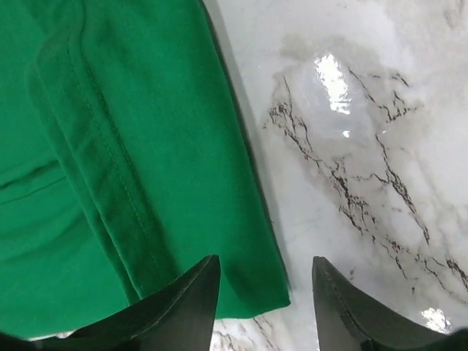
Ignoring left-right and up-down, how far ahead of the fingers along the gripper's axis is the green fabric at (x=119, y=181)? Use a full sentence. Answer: The axial distance from the jaws to the green fabric at (x=119, y=181) is 3.0 cm.
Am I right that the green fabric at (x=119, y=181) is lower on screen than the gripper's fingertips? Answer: No.
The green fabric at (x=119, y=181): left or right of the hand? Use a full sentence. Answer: The green fabric at (x=119, y=181) is positioned to the gripper's left.
